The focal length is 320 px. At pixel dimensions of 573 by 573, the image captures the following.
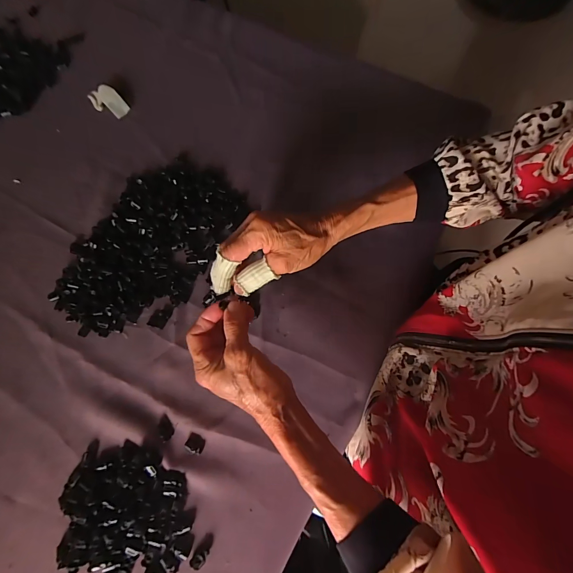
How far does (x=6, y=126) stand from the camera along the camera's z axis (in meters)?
0.497

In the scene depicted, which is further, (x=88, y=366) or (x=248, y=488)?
(x=88, y=366)

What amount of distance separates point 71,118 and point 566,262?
0.647 m

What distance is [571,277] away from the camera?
24.2 centimetres

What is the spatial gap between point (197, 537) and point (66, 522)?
5.62 inches

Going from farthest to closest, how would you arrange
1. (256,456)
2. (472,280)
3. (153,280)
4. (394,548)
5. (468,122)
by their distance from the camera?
1. (468,122)
2. (153,280)
3. (256,456)
4. (472,280)
5. (394,548)

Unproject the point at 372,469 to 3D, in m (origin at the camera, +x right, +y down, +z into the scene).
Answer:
(0.090, 0.190, 0.336)

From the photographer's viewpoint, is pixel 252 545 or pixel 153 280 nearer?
pixel 252 545

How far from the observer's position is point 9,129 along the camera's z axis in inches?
19.56

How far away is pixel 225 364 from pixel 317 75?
1.607ft

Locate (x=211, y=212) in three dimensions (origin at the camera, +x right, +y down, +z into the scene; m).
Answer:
(-0.103, -0.101, 0.444)

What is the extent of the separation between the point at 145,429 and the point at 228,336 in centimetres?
17.9

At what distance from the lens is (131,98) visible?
1.654 feet

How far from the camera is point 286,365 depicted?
392mm

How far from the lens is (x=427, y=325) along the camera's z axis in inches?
13.92

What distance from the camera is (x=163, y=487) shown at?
355 mm

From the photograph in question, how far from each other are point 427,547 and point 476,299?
221 mm

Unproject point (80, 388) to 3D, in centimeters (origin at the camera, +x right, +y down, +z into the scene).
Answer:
(-24.7, 12.3, 38.9)

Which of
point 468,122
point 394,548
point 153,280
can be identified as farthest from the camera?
point 468,122

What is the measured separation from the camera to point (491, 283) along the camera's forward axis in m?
0.310

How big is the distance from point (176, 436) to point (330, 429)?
17.6 cm

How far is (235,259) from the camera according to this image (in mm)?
294

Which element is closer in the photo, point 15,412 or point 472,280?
point 472,280
